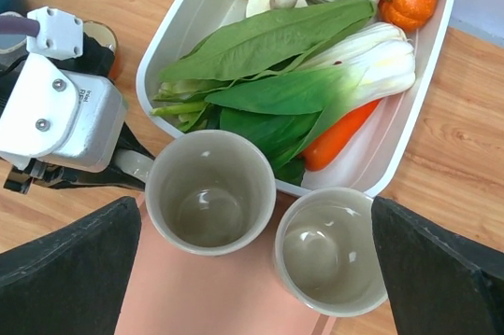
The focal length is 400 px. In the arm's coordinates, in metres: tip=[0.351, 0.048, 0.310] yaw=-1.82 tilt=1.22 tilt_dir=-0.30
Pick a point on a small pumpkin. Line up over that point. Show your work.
Small pumpkin: at (408, 2)
Spot straight below the gripper: (228, 250)
Offset right in the picture ≈ 0.203 m
Offset up in the picture ≈ 0.294 m
Picture right, in the arm's axes = (cos(yaw), sin(yaw)) = (cos(-1.82), sin(-1.82)) = (-0.247, -0.969)
Picture up, in the arm's axes = (-sin(yaw), cos(yaw)) = (0.969, -0.247)
Move = offset right * picture right + offset up * picture up = 0.203 * (-0.247, -0.969) + 0.294 * (0.969, -0.247) = (0.235, -0.269) m
Target = tip + move = (0.351, 0.048) + (0.235, -0.269) = (0.586, -0.221) m
Distance to move = sqrt(0.235^2 + (-0.269)^2) = 0.357 m
Lined up to begin with (within 0.02 m)? 0.357 >= 0.02, so no
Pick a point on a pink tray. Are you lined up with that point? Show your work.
Pink tray: at (215, 328)
Spot straight below the gripper: (228, 250)
Offset right in the picture ≈ -0.006 m
Offset up in the picture ≈ -0.058 m
Picture right, in the arm's axes = (cos(yaw), sin(yaw)) = (cos(-1.82), sin(-1.82)) = (-0.247, -0.969)
Picture up, in the arm's axes = (-sin(yaw), cos(yaw)) = (0.969, -0.247)
Move = offset right * picture right + offset up * picture up = -0.006 * (-0.247, -0.969) + (-0.058) * (0.969, -0.247) = (-0.055, 0.020) m
Target = tip + move = (0.351, 0.048) + (-0.055, 0.020) = (0.296, 0.068) m
Distance to move = sqrt((-0.055)^2 + 0.020^2) = 0.059 m
Lined up (within 0.02 m)? 0.059 >= 0.02, so no
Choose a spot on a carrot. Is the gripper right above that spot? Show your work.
Carrot: at (325, 146)
Spot straight below the gripper: (228, 250)
Offset right in the picture ≈ 0.105 m
Offset up in the picture ≈ 0.123 m
Picture right, in the arm's axes = (cos(yaw), sin(yaw)) = (cos(-1.82), sin(-1.82)) = (-0.247, -0.969)
Picture up, in the arm's axes = (-sin(yaw), cos(yaw)) = (0.969, -0.247)
Move = offset right * picture right + offset up * picture up = 0.105 * (-0.247, -0.969) + 0.123 * (0.969, -0.247) = (0.093, -0.132) m
Target = tip + move = (0.351, 0.048) + (0.093, -0.132) = (0.444, -0.084) m
Distance to move = sqrt(0.093^2 + (-0.132)^2) = 0.161 m
Lined up (within 0.02 m)? 0.161 >= 0.02, so no
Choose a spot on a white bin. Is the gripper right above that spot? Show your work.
White bin: at (204, 8)
Spot straight below the gripper: (228, 250)
Offset right in the picture ≈ -0.032 m
Offset up in the picture ≈ 0.293 m
Picture right, in the arm's axes = (cos(yaw), sin(yaw)) = (cos(-1.82), sin(-1.82)) = (-0.247, -0.969)
Picture up, in the arm's axes = (-sin(yaw), cos(yaw)) = (0.969, -0.247)
Move = offset right * picture right + offset up * picture up = -0.032 * (-0.247, -0.969) + 0.293 * (0.969, -0.247) = (0.292, -0.041) m
Target = tip + move = (0.351, 0.048) + (0.292, -0.041) = (0.643, 0.007) m
Distance to move = sqrt(0.292^2 + (-0.041)^2) = 0.295 m
Lined up (within 0.02 m)? 0.295 >= 0.02, so no
